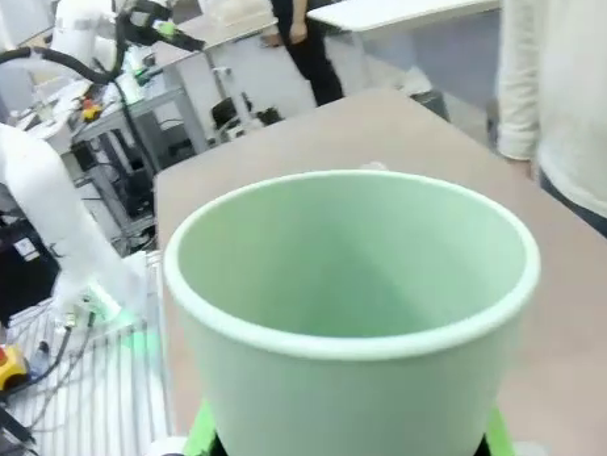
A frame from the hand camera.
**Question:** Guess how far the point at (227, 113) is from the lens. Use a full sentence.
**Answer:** The depth of the point at (227, 113) is 2853 mm.

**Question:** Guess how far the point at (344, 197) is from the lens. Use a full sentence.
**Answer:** The depth of the point at (344, 197) is 128 mm.

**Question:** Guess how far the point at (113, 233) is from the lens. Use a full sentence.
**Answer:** The depth of the point at (113, 233) is 2473 mm.

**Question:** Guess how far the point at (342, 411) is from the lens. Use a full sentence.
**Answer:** The depth of the point at (342, 411) is 73 mm.

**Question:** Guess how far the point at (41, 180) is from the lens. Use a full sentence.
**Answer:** The depth of the point at (41, 180) is 720 mm.

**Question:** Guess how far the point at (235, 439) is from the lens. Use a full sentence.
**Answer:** The depth of the point at (235, 439) is 92 mm.

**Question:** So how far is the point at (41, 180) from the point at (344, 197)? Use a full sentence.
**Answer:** The point at (41, 180) and the point at (344, 197) sit about 752 mm from each other.

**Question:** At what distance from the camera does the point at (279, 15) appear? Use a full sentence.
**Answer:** The z-distance from the camera to the point at (279, 15) is 2332 mm.

